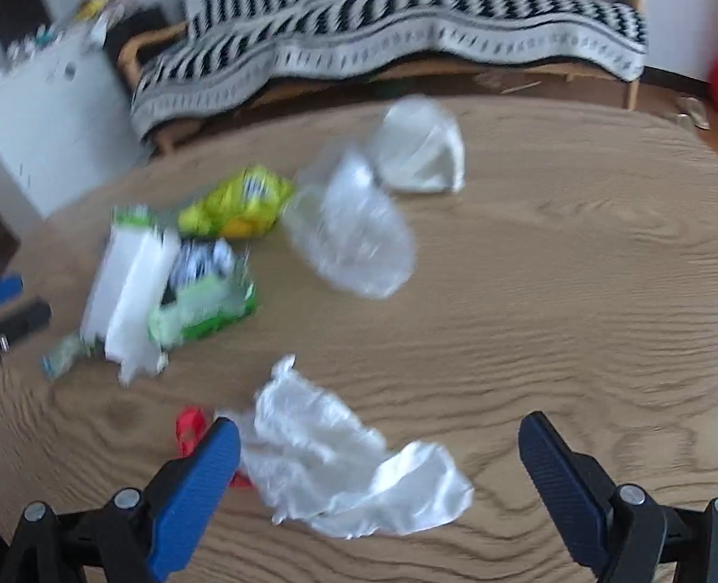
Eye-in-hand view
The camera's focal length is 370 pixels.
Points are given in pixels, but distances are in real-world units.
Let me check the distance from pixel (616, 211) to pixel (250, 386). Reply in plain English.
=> It comes to 282 mm.
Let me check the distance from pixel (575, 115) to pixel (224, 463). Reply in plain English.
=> It comes to 422 mm.
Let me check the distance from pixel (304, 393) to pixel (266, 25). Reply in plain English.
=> It comes to 1162 mm.
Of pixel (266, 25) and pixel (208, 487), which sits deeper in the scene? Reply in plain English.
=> Pixel (266, 25) is further.
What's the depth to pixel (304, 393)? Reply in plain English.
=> About 181 mm.
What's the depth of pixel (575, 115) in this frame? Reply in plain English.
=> 315 mm or so.
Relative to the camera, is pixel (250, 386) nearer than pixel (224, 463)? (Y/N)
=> N
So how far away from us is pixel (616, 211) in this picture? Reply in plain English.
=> It's 225 mm away.
